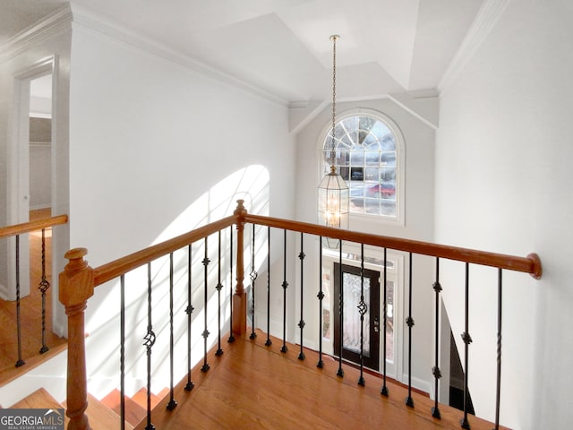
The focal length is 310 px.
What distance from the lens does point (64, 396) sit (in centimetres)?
225

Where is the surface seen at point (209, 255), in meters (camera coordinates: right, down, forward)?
(-0.96, 0.50, 3.80)

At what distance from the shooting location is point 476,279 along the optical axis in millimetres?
2334

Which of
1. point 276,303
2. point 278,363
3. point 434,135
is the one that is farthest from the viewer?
point 276,303

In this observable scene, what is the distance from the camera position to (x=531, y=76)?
1.45 m

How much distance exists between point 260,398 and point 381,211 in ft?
14.0

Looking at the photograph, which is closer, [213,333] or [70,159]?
[70,159]

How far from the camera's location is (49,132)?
670 centimetres

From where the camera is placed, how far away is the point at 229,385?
1798 mm

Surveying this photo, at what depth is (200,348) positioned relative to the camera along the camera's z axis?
385cm

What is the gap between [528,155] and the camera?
4.90ft

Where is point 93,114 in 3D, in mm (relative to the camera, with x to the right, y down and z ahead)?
(-1490, -778, 2371)

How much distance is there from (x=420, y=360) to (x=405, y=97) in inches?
167

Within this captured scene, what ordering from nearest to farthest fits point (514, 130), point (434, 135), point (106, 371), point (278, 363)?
1. point (514, 130)
2. point (278, 363)
3. point (106, 371)
4. point (434, 135)

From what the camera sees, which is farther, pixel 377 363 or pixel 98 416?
pixel 377 363

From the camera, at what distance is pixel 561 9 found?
1.20 meters

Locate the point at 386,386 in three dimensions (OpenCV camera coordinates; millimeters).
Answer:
(573, 984, 1763)

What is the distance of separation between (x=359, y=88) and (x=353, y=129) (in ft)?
2.92

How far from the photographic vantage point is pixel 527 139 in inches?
59.1

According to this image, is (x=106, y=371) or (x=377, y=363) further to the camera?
(x=377, y=363)

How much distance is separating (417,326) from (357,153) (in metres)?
3.12

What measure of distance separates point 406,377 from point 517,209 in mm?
4770

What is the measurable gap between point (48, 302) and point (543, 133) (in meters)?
3.82
